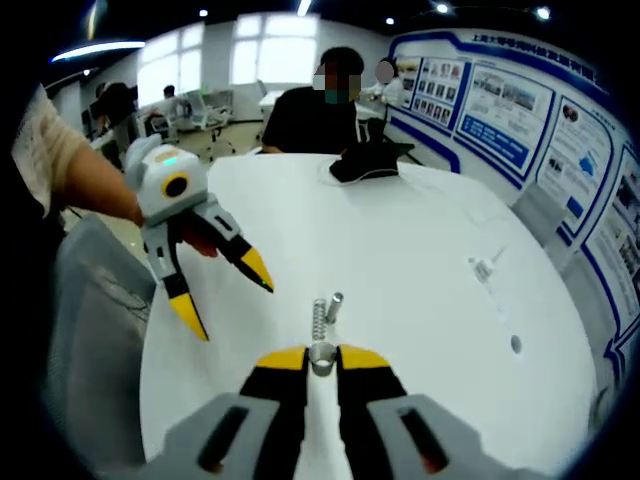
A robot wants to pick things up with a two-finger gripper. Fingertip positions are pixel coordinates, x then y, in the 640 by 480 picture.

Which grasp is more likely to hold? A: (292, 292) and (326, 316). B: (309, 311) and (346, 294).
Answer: B

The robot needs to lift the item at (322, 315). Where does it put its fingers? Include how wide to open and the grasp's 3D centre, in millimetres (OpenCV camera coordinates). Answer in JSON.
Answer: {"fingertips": [[310, 314], [352, 300]], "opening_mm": 55, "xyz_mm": [10, 71, 241]}

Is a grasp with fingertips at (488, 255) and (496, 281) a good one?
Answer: Yes

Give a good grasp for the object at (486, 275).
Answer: [[485, 255], [495, 280]]

